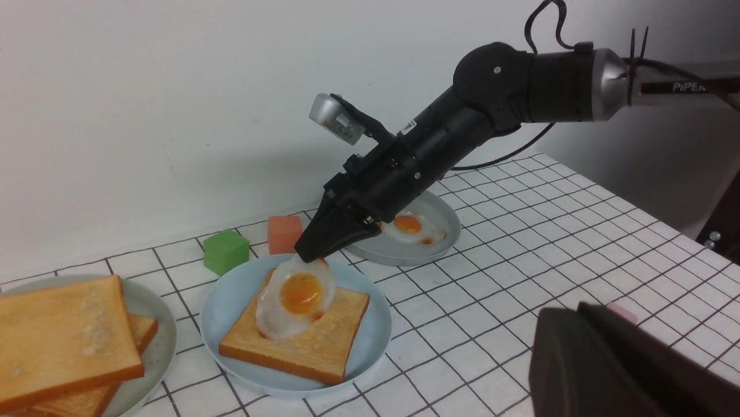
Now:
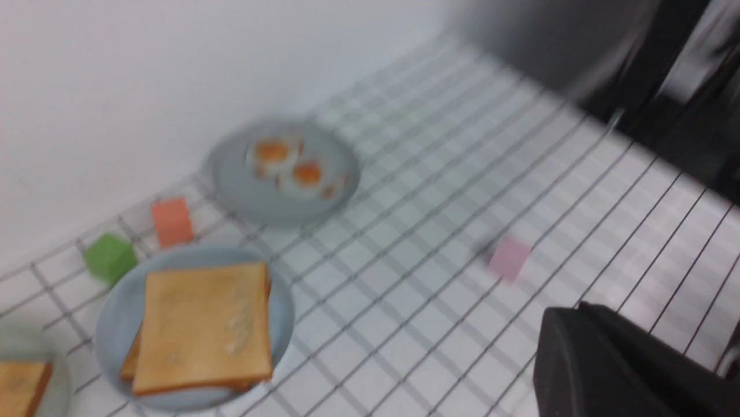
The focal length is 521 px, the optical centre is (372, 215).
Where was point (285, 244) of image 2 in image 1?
[383, 275]
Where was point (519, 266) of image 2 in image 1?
hidden
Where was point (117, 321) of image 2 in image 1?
[223, 302]
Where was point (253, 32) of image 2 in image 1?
[385, 87]
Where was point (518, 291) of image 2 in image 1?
hidden
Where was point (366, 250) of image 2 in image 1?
[462, 294]
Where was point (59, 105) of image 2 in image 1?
[223, 105]
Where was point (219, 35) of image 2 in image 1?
[358, 81]
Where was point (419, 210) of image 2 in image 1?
[517, 272]
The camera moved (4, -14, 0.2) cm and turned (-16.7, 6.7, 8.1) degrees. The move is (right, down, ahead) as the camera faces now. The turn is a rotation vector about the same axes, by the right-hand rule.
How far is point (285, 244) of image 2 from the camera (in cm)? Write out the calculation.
In image 1: (383, 275)
Lens distortion: small
With the camera's turn undone = (383, 275) rotated by (16.7, -6.7, -8.1) degrees = (319, 124)
Disparity in y = 124 − 244 = -120 px
Pixels from centre = 124 − 215 = -91 px
Depth = (focal length × move down − pixels from centre × move ahead) ÷ disparity = (521 × (-14) − (-91) × 0.2) ÷ (-120) = (-7294 − (-18.2)) ÷ (-120) = -7275.8 ÷ (-120) = 60.6 cm
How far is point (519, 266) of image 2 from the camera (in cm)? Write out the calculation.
In image 1: hidden, so can't triangulate
Estimated depth ≈ 59.5 cm
